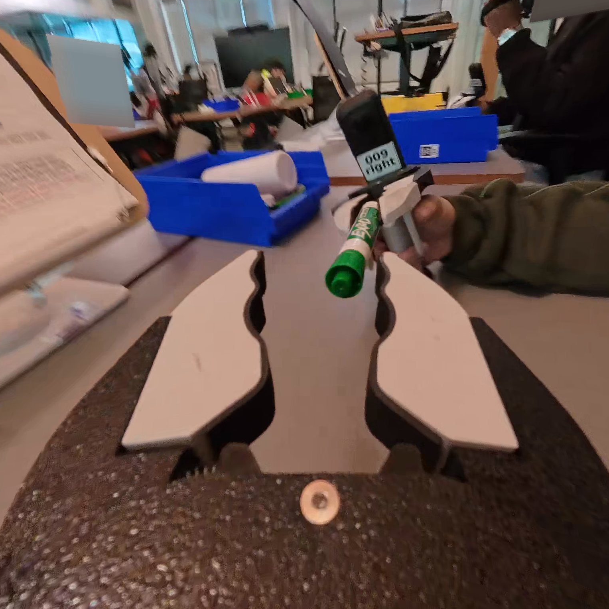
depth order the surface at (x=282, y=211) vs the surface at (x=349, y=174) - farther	The surface at (x=349, y=174)
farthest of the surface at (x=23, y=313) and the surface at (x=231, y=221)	The surface at (x=231, y=221)
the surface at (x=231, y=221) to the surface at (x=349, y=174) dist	15.2 inches
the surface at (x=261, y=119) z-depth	134.3 inches
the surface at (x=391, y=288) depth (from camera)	4.0 inches
